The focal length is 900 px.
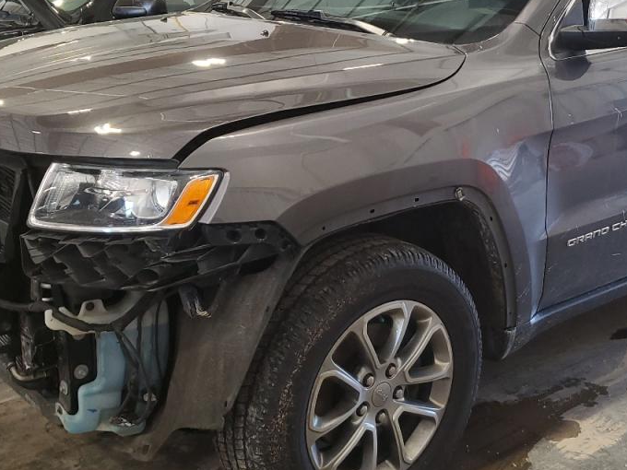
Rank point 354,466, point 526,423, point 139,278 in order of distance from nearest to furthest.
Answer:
1. point 139,278
2. point 354,466
3. point 526,423

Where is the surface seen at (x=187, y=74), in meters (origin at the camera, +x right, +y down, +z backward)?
(-0.32, -0.41, -2.32)

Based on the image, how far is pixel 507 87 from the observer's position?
8.17ft

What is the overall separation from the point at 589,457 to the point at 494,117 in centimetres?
118

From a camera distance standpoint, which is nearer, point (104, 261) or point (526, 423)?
point (104, 261)

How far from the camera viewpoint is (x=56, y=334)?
2.22 meters

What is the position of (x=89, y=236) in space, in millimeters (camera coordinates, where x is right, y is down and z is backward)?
(-488, 1, -2043)

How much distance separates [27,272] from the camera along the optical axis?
214 centimetres

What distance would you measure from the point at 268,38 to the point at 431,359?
1.07 metres

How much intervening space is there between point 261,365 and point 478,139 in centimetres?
83

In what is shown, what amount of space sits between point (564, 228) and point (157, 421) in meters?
1.32

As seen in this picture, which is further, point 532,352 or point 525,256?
point 532,352

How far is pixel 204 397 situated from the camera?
2171mm

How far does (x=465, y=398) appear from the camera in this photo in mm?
2607

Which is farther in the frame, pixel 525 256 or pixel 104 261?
pixel 525 256

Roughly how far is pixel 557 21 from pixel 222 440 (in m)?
1.54

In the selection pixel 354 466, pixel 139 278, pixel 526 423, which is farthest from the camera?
pixel 526 423

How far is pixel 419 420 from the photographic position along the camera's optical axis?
2579 millimetres

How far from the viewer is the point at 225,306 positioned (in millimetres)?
2137

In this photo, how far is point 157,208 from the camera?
201cm

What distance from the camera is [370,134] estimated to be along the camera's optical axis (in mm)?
2218

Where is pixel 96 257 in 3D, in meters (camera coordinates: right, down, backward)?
(-0.47, 0.05, -2.02)

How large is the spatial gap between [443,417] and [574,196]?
78cm
